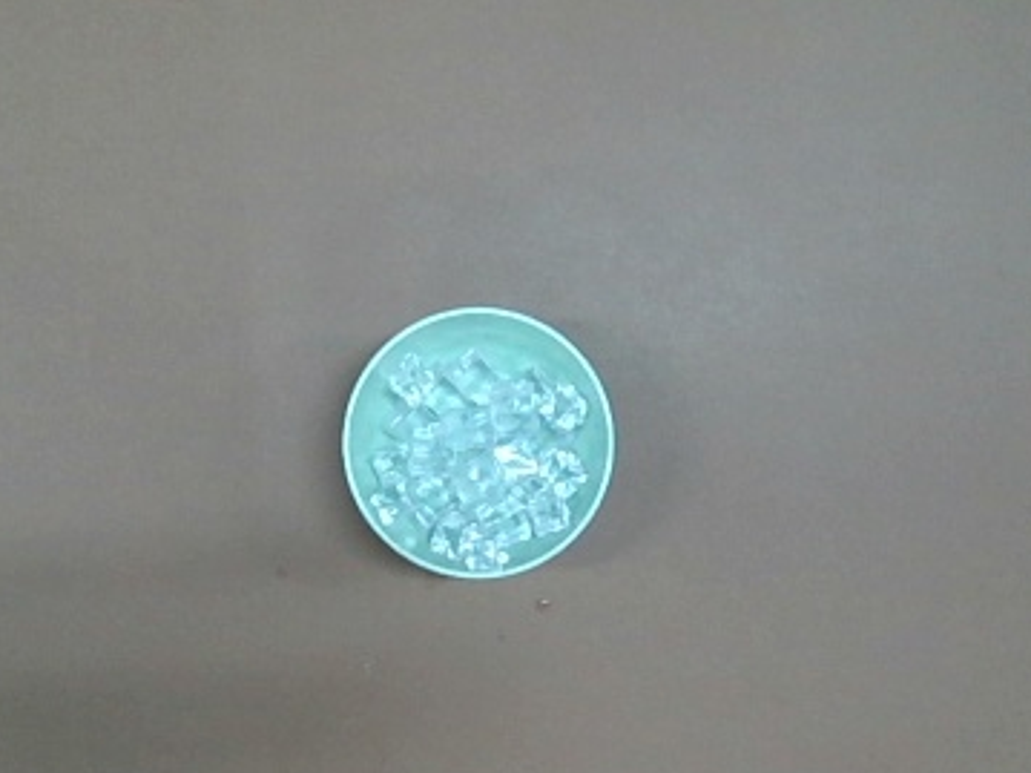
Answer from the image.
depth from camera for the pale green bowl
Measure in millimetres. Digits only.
573
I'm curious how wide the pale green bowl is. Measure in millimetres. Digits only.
137
